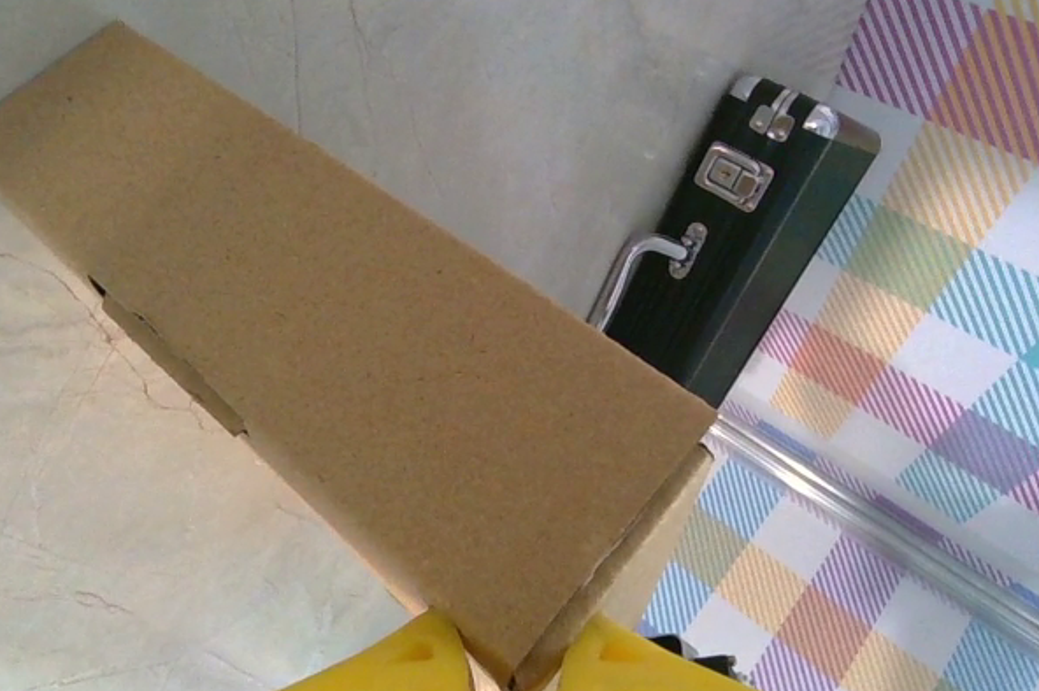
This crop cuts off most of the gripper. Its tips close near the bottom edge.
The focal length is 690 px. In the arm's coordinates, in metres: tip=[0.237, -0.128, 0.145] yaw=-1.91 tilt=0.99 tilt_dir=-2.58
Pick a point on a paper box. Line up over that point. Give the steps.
Paper box: pixel (360, 360)
Going straight down, the gripper lands at: (5, 219)
Offset right in the picture ≈ 0.015 m
Offset up in the picture ≈ 0.016 m, ignoring height (the point only appears below the landing spot because of the viewpoint)
Picture right, in the arm's axes = (cos(yaw), sin(yaw)) = (cos(-1.91), sin(-1.91)) = (-0.333, -0.943)
Picture up, in the arm's axes = (-sin(yaw), cos(yaw)) = (0.943, -0.333)
Move = offset right × picture right + offset up × picture up = 0.015 × (-0.333, -0.943) + 0.016 × (0.943, -0.333) = (0.010, -0.019) m
New position = tip + move = (0.237, -0.128) + (0.010, -0.019) = (0.247, -0.147) m
Distance to move = √(0.010² + (-0.019)²) = 0.021 m
Already lined up (within 0.02 m)? 0.021 ≥ 0.02, so no
